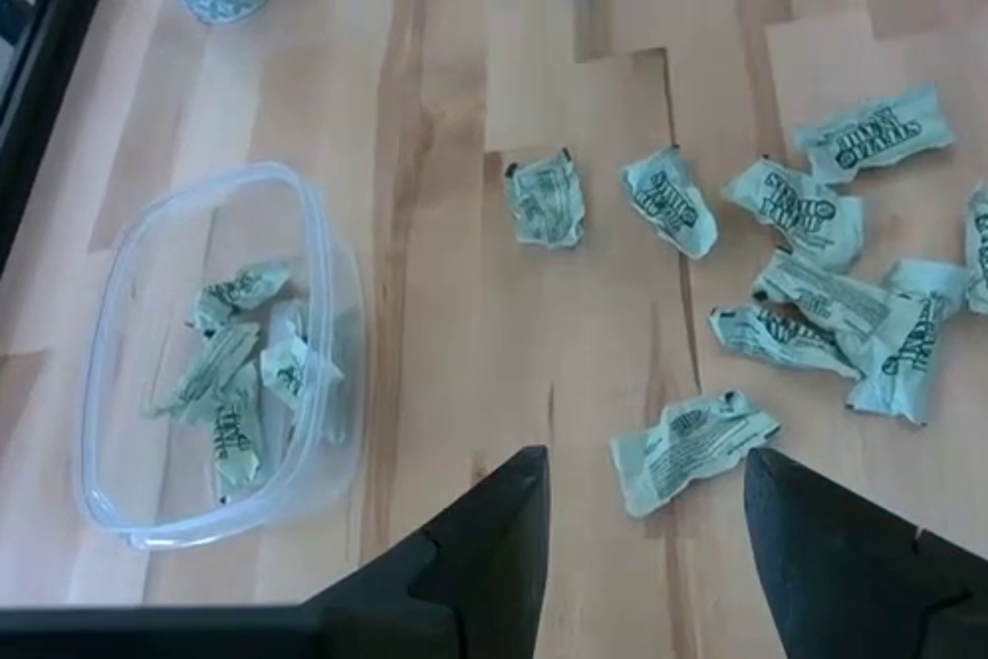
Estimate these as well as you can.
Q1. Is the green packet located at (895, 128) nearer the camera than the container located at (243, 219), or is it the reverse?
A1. The green packet

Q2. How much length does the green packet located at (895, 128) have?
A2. 5.3 centimetres

